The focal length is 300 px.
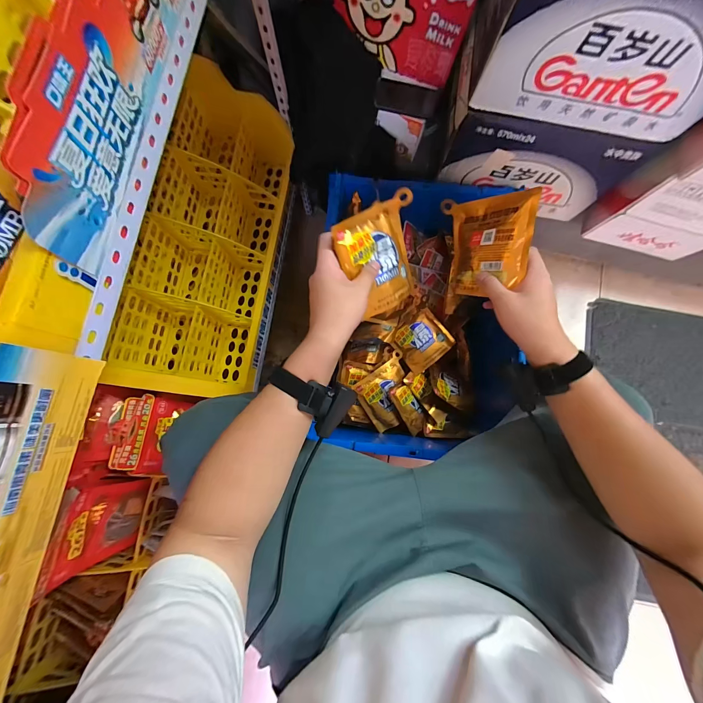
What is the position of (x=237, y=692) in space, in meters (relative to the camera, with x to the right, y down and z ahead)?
(-0.081, 0.242, 0.212)

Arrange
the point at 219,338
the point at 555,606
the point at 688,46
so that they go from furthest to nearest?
the point at 219,338, the point at 688,46, the point at 555,606

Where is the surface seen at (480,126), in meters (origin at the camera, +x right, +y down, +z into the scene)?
(0.237, -0.413, 0.549)

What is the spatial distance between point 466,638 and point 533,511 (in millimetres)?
185

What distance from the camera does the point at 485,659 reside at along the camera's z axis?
0.835ft

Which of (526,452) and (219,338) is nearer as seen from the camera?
(526,452)

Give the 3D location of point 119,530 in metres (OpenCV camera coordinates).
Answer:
(-0.384, 0.296, 0.493)

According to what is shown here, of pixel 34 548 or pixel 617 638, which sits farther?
pixel 617 638

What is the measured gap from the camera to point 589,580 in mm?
359

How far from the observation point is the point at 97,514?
0.459 m

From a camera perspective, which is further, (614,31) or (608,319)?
(608,319)

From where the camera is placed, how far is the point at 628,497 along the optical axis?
314 millimetres

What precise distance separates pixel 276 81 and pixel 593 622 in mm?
1005

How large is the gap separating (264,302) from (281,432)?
43.5 cm

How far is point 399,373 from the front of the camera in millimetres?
708

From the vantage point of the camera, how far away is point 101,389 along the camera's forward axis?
0.485m

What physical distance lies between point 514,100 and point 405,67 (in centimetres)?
29.7

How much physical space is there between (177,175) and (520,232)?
67.0 cm

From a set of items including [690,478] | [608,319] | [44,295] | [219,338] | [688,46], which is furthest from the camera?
[608,319]

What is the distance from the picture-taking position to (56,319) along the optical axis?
8.81 inches

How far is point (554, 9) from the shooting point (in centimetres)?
38.4

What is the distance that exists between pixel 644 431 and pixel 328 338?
0.345 metres

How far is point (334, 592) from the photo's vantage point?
376 mm
